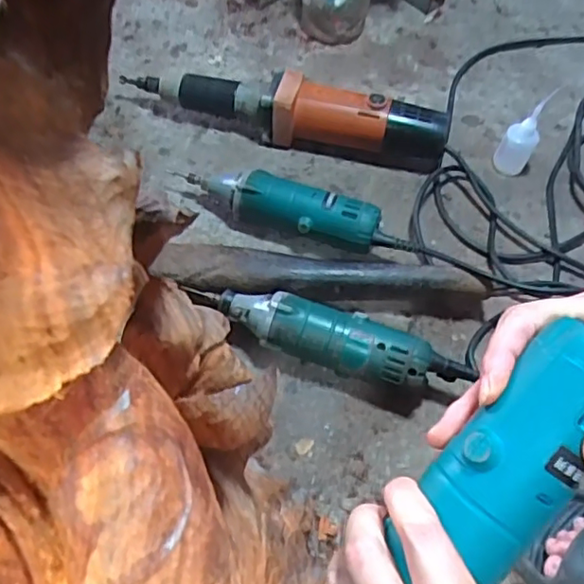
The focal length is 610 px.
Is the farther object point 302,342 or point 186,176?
point 186,176

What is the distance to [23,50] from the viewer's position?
0.371ft

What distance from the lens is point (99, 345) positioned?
92mm

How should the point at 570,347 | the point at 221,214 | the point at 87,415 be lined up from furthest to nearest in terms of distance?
the point at 221,214 > the point at 570,347 > the point at 87,415

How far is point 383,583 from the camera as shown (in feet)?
0.81

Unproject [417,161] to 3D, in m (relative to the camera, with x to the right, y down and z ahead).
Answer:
(0.146, -0.151, 0.709)

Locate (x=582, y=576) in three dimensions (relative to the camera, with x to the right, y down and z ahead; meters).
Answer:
(0.206, 0.202, 0.433)

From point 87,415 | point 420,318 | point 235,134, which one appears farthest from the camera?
point 235,134

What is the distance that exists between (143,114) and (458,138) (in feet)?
1.29

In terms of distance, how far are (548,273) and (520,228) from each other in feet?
0.20

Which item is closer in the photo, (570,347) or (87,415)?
(87,415)

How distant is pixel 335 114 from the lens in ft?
2.27

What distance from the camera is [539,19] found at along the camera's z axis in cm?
87.6

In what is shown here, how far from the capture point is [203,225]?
2.214 ft

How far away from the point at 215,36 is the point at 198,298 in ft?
1.54

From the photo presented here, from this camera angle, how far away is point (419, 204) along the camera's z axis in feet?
2.30

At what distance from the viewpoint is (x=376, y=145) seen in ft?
2.32

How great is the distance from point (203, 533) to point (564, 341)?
0.649 feet

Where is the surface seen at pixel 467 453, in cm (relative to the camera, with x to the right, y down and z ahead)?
(7.3, 6.8, 25.6)

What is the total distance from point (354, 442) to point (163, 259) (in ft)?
0.80

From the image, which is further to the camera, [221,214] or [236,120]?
[236,120]

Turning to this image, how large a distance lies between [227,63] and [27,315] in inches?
32.32

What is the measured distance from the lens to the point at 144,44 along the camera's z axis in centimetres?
85.6
